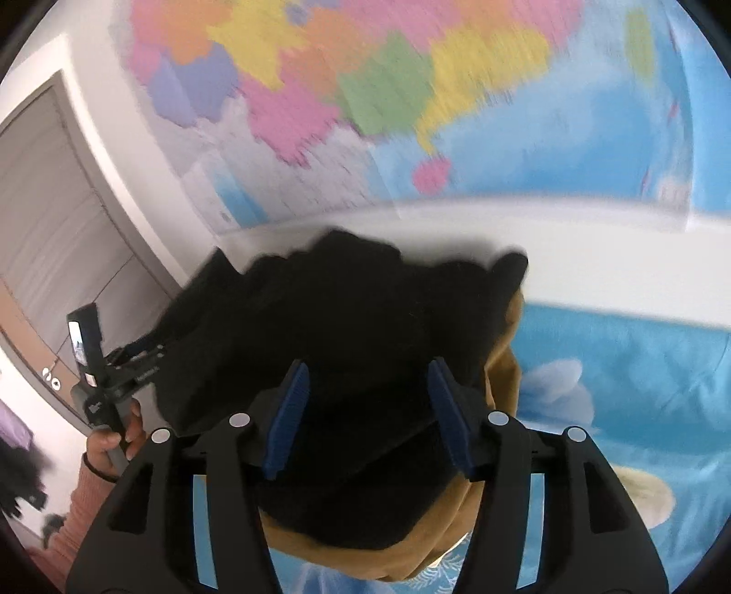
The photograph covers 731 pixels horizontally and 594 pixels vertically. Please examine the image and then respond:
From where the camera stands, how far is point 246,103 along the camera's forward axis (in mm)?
233

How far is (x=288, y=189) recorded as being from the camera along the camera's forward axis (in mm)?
313

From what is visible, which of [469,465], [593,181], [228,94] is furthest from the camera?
[228,94]

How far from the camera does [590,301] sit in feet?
0.75

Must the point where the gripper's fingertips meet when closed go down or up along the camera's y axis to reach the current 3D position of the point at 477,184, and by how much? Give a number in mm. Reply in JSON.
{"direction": "up", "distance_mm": 137}

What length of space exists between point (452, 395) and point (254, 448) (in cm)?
6.5

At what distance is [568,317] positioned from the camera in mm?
254

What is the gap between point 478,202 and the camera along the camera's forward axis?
0.25 meters

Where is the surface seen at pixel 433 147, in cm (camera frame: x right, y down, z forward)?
(5.9, -13.0, 22.2)

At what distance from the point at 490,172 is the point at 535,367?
0.751 feet

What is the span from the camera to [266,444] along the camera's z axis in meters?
0.07

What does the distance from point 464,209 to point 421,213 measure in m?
0.05

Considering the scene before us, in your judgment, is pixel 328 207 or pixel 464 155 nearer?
pixel 464 155

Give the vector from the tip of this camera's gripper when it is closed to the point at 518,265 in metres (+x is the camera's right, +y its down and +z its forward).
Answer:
(0.131, -0.062, 0.092)

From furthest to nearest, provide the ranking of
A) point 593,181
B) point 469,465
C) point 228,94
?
point 228,94 → point 593,181 → point 469,465

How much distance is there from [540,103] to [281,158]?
26.2cm

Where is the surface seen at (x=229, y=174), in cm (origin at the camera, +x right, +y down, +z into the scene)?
(-19.6, -17.0, 34.3)

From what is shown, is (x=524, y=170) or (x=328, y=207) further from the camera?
(x=328, y=207)

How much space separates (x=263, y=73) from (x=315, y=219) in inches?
7.50

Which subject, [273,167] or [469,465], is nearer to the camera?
[469,465]

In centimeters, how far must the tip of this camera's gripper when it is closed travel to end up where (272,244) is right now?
34.1

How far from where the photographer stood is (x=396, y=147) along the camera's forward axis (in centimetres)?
23.7

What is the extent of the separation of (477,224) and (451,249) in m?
0.04

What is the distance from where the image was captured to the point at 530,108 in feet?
0.51

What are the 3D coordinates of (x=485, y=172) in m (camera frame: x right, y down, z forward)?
(0.105, -0.108, 0.218)

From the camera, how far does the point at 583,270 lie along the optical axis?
218 mm

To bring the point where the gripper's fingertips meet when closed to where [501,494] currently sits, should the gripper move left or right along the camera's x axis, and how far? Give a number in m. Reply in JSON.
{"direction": "right", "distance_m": 0.029}
